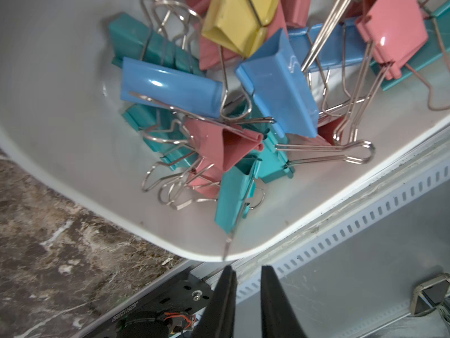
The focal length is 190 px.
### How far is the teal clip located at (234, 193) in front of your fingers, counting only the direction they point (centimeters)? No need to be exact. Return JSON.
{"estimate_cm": 5}

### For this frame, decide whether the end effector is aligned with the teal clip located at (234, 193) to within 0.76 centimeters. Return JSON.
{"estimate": false}

